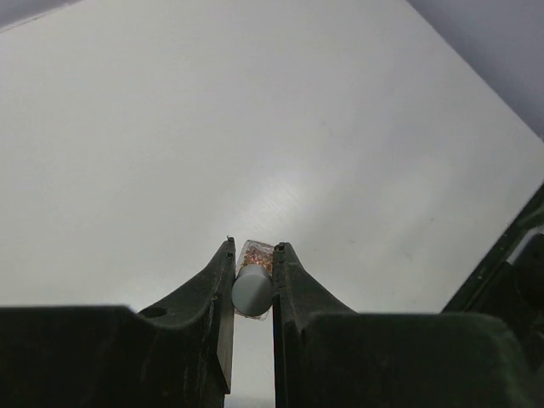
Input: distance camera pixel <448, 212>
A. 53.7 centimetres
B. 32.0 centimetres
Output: A.
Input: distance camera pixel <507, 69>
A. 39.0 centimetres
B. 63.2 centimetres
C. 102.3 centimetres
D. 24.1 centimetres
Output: B.
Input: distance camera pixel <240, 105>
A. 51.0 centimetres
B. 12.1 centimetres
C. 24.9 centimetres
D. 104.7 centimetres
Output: A.
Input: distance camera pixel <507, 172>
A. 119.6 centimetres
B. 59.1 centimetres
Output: B.
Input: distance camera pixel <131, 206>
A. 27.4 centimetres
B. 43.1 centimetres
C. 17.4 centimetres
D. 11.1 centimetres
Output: B.
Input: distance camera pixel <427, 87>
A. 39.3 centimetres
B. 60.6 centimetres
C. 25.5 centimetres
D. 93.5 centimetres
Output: B.
